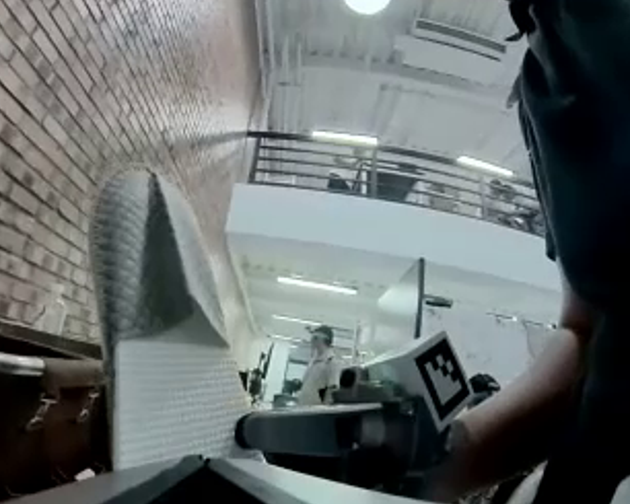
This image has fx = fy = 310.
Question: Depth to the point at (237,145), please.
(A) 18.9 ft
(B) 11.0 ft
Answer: B

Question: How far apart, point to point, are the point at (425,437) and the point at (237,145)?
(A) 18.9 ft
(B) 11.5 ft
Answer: B

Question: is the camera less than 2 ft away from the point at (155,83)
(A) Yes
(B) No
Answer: B

